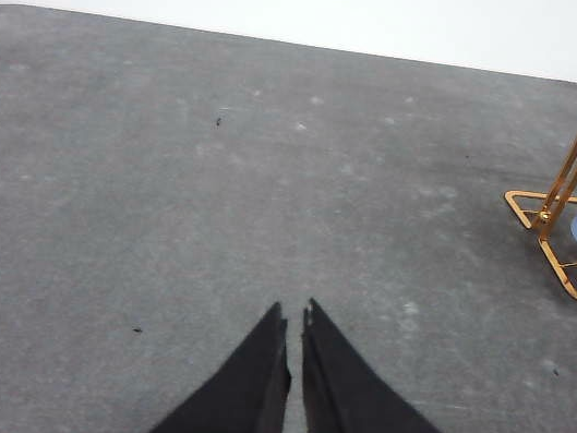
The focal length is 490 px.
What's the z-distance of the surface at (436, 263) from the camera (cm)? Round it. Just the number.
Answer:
33
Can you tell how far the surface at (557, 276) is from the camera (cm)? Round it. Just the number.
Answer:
33
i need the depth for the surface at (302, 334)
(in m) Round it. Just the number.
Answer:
0.11
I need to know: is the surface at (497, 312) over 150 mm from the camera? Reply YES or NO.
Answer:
YES
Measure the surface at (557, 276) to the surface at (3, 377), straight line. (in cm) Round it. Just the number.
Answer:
32
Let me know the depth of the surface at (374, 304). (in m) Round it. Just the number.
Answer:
0.29
